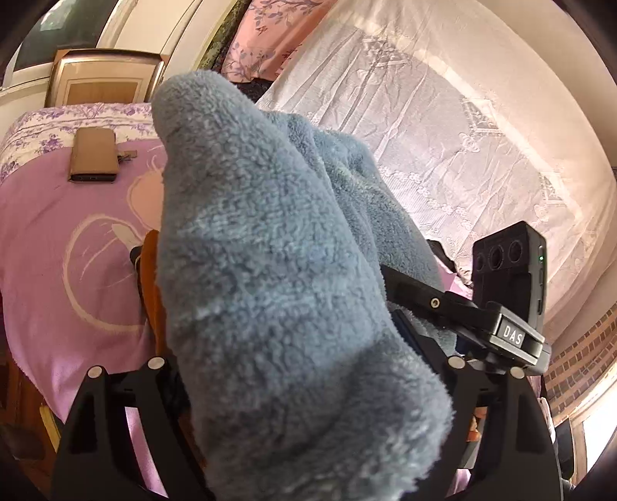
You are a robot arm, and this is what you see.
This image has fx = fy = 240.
**What's the front-to-back distance from the point at (400, 276) to the point at (376, 66), relative to the camera?**
By about 517 mm.

**What's the spatial distance between the point at (440, 162) and the point at (344, 92)?**
Roughly 432 mm.

**Looking at this photo, would you say the point at (488, 259) is nearer to the camera than the point at (154, 195)? Return a boolean.**
True

**Find the difference in distance from the camera, the point at (344, 92) versus the point at (423, 319).**
594 mm behind.

